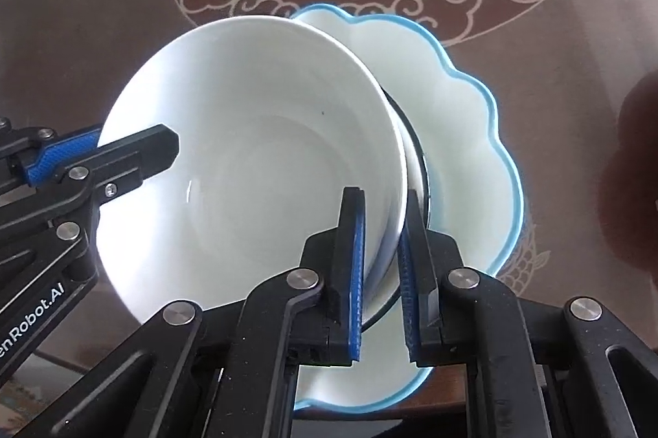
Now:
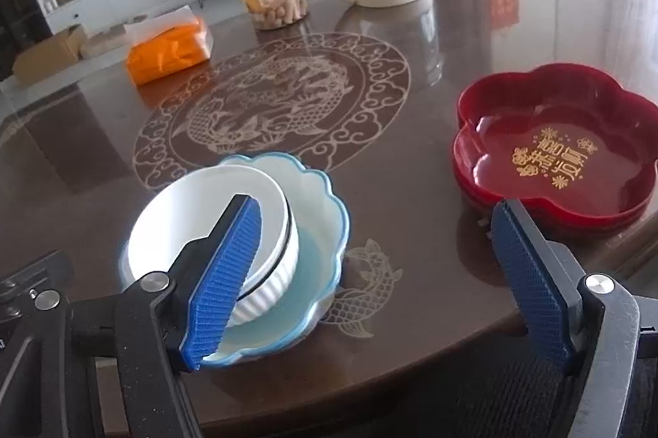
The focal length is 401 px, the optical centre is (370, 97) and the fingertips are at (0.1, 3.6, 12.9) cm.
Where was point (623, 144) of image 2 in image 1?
out of view
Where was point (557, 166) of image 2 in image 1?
out of view
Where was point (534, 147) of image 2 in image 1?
out of view
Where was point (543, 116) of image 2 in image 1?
out of view
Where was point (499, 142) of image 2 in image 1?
out of view
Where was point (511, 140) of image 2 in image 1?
out of view
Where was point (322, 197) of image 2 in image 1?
[480, 135]
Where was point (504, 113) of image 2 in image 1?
out of view
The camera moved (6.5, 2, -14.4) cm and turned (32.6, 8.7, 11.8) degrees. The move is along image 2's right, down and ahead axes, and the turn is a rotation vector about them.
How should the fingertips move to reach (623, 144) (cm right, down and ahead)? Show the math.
Same point in image 1: out of view, so can't triangulate
Depth ~ 28.3 cm
Right of the camera ~ 20.9 cm
Down from the camera ~ 3.9 cm
Offset = (right, down, depth) - fingertips = (20.9, 3.9, 28.3) - (0.1, 3.6, 12.9) = (20.8, 0.3, 15.4) cm
Is that point where the fingertips would close? no
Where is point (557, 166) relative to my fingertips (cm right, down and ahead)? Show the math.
Same point in image 1: out of view, so can't triangulate
Depth ~ 28.2 cm
Right of the camera ~ 14.4 cm
Down from the camera ~ 5.3 cm
Offset = (right, down, depth) - fingertips = (14.4, 5.3, 28.2) - (0.1, 3.6, 12.9) = (14.3, 1.7, 15.3) cm
Is that point where the fingertips would close? no
